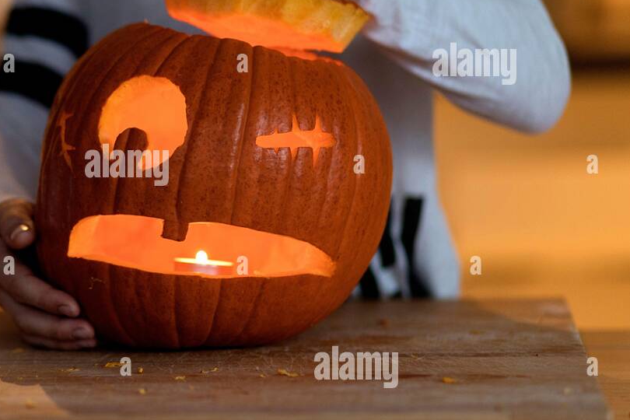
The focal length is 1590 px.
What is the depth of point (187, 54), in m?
1.132
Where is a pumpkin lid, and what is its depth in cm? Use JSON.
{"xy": [260, 8], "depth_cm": 111.6}
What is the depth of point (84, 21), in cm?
148.6
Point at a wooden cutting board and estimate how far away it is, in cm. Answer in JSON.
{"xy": [224, 391], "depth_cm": 101.4}
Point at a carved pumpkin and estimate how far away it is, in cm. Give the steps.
Location: (211, 180)
Opposite edges: (45, 272), (369, 96)
Apparent size = √((369 - 45)² + (272 - 96)²) = 369 px
Physical size ≈ 26.2 cm
Depth = focal length × physical size / apparent size = 1590 × 26.2 / 369 = 112.9 cm
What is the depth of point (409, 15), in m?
1.178
